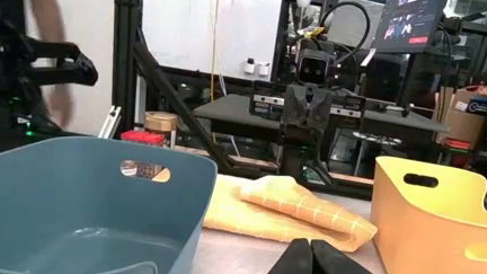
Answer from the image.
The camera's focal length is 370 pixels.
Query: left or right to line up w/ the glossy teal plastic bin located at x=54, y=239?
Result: Hmm, left.
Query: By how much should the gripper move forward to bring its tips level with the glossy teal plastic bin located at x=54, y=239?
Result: The glossy teal plastic bin located at x=54, y=239 is 26.6 cm ahead.
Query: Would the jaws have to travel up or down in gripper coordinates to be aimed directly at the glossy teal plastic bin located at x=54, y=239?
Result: To aim directly at the glossy teal plastic bin located at x=54, y=239, the end effector must shift, in its own frame, down.
